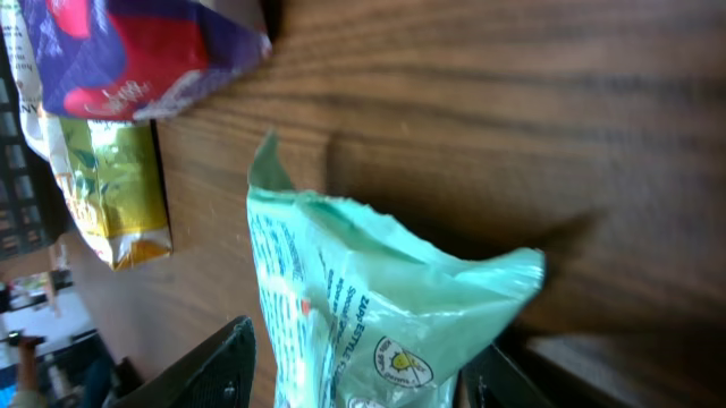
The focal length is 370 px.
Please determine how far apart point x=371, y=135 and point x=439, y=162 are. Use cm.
Roughly 2.4 cm in a straight line.
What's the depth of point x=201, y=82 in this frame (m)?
That's 0.137 m.
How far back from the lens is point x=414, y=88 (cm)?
9.5 cm.
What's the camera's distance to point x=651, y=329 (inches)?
I'd estimate 2.7 in.
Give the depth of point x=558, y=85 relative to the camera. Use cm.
7.2 cm or so.
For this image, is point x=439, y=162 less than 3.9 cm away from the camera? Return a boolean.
false
